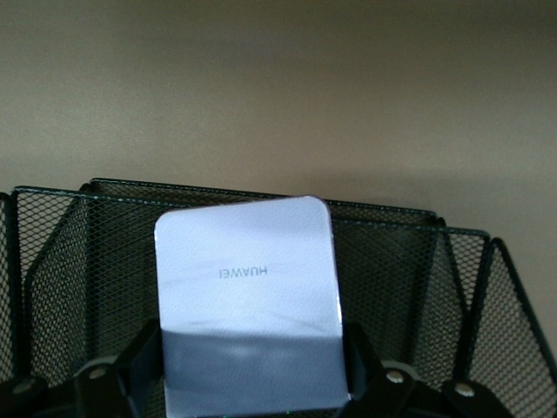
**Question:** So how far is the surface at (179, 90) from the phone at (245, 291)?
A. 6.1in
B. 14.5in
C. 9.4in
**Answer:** A

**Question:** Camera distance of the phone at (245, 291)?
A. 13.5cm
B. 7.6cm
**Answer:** A

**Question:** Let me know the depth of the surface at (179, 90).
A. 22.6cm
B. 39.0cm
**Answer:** A

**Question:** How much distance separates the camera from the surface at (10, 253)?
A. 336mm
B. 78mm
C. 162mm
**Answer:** C

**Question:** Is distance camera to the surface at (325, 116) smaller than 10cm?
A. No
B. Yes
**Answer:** A

